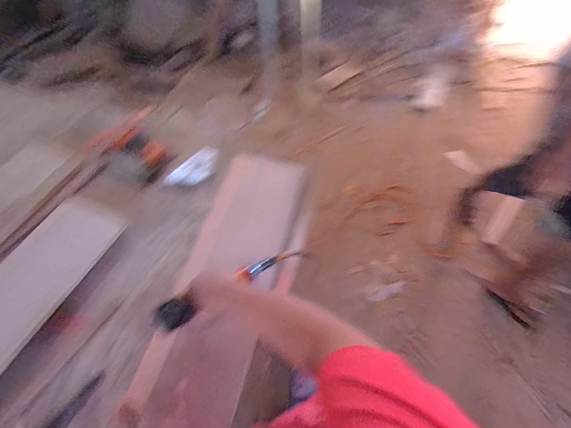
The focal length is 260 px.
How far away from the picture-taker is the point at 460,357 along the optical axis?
4.331ft

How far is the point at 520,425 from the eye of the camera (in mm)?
1146

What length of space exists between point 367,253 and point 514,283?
75.5 centimetres

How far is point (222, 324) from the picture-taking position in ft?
2.06

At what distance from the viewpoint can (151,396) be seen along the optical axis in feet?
1.79

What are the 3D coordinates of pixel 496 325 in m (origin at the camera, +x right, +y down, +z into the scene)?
(1.127, 0.594, 1.376)

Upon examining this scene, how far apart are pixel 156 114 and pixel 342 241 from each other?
191.5 cm

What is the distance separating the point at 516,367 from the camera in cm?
126.0

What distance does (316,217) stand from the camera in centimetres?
173.4

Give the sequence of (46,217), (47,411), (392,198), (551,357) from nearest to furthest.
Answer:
1. (47,411)
2. (46,217)
3. (551,357)
4. (392,198)

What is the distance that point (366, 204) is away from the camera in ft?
5.80

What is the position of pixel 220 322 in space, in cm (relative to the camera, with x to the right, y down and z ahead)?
(-15.8, 26.4, 62.8)

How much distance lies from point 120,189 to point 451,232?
1.82 metres

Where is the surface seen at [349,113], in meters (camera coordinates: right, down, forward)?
(0.590, -0.934, 2.389)

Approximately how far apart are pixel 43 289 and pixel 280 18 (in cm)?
215.2

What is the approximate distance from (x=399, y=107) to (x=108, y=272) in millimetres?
2482

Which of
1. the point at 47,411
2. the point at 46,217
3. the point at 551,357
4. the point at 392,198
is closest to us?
the point at 47,411

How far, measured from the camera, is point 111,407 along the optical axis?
0.55m

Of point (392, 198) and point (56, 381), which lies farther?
point (392, 198)

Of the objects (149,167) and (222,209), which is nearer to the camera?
(222,209)

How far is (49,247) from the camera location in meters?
0.71

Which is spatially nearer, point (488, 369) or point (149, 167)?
point (149, 167)

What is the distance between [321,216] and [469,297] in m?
0.94
